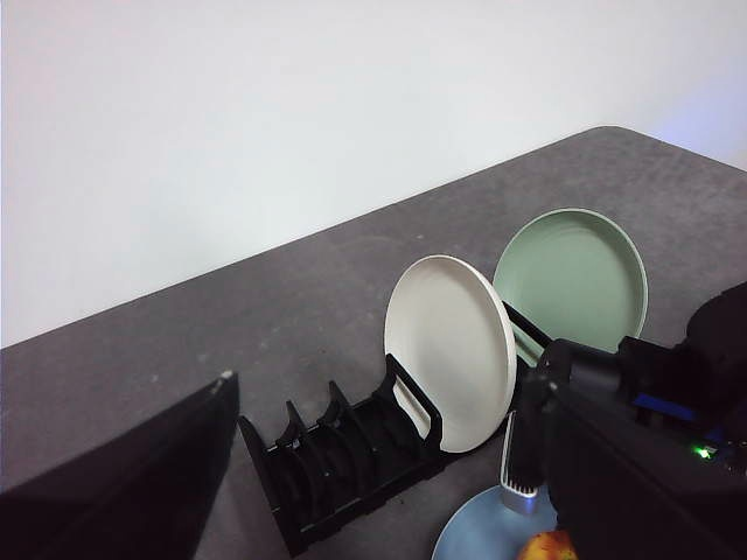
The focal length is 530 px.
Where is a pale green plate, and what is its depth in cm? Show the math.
Pixel: (572, 273)
Edge pixels: (519, 231), (642, 326)
Apparent size = √((642 - 519)² + (326 - 231)²) = 155 px
Actual size ≈ 17.8 cm
Depth = focal length × actual size / apparent size = 530 × 17.8 / 155 = 60.9 cm
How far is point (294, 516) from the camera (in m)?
0.491
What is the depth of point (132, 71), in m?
0.680
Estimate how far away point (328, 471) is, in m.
0.523
